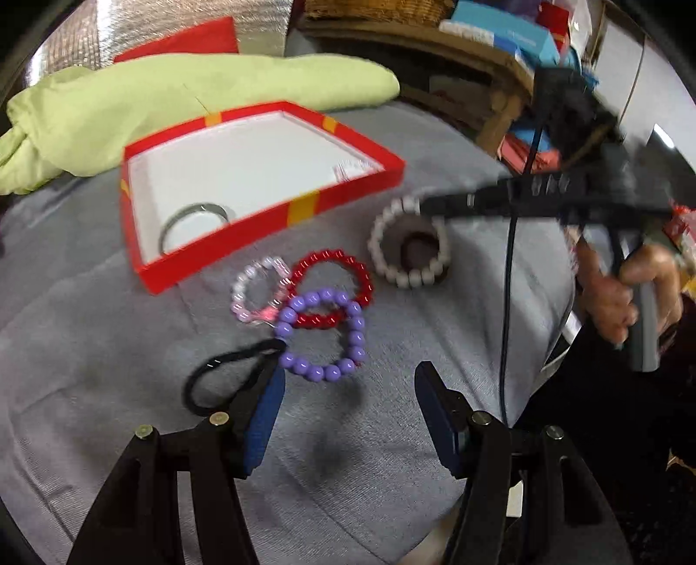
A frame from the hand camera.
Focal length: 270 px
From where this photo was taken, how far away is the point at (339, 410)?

Roughly 14.2 centimeters.

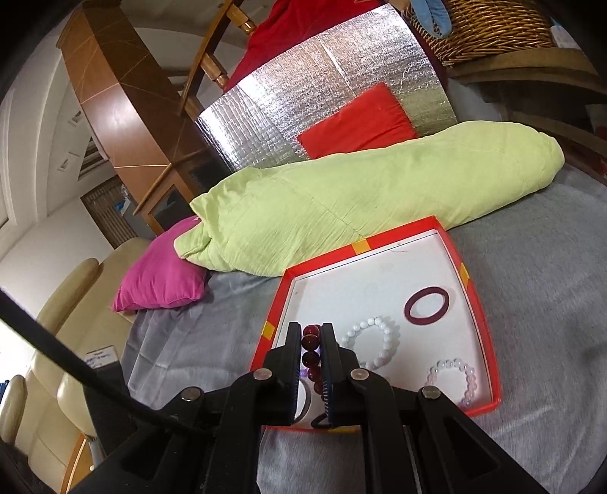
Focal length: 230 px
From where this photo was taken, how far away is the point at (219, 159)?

Roughly 95.3 centimeters.

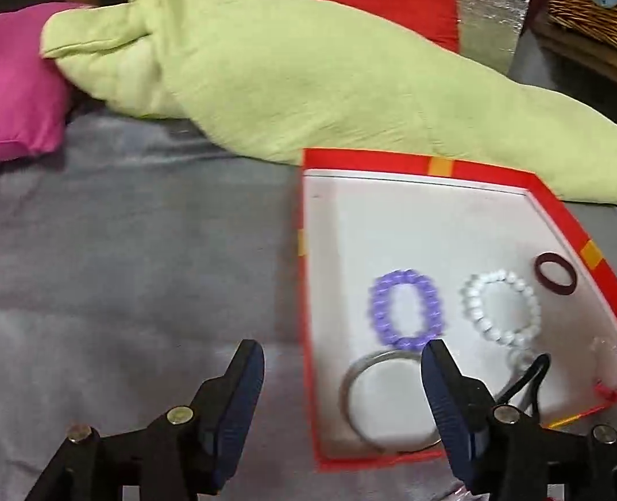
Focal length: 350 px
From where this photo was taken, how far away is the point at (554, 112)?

Roughly 34.8 centimeters.

